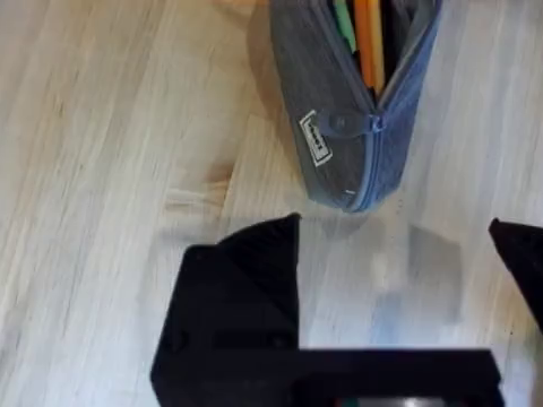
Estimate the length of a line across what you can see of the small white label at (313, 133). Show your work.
Actual size ≈ 3.8 cm
Endpoints: (306, 116), (325, 162)
Size in the image = √((325 − 306)² + (162 − 116)²) = 50 px
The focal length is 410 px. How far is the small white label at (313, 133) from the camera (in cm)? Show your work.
Depth = focal length × actual size ÷ size in the image = 410 × 3.8 ÷ 50 = 31.2 cm
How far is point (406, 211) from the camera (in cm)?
33.9
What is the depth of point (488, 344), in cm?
32.9
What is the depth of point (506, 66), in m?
0.358
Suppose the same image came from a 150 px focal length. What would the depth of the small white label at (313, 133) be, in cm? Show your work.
Depth = focal length × actual size ÷ size in the image = 150 × 3.8 ÷ 50 = 11.4 cm
